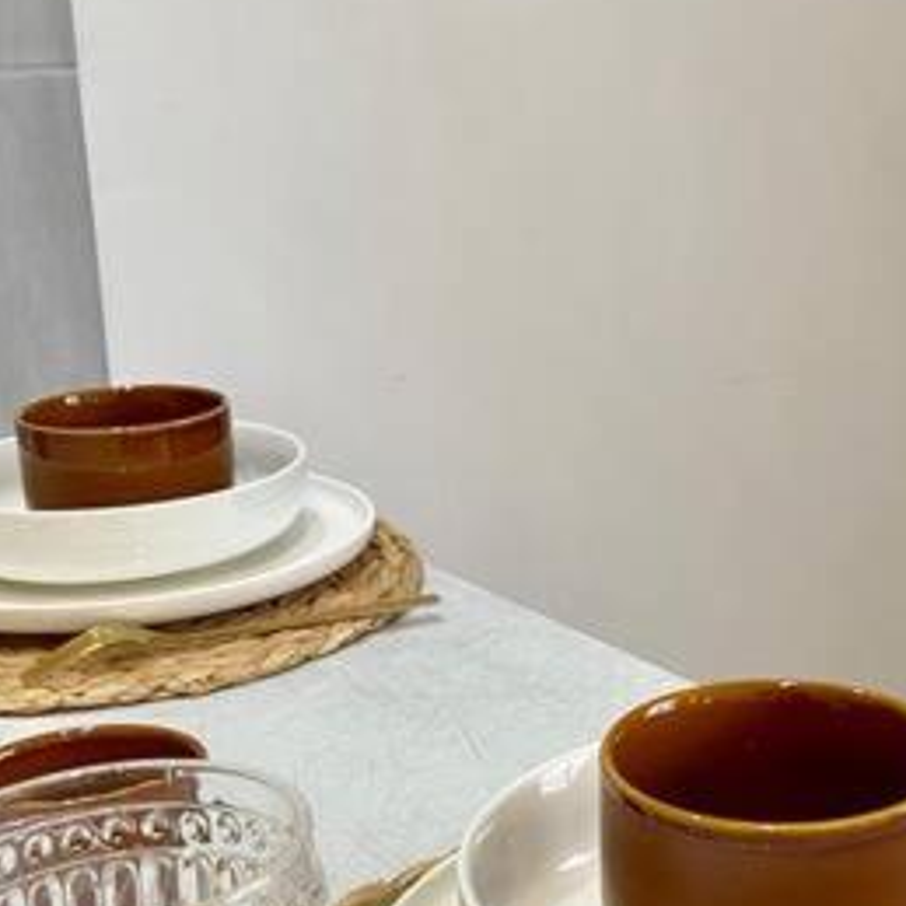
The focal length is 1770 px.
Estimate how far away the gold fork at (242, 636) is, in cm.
88.8
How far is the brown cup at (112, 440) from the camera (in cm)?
94.3
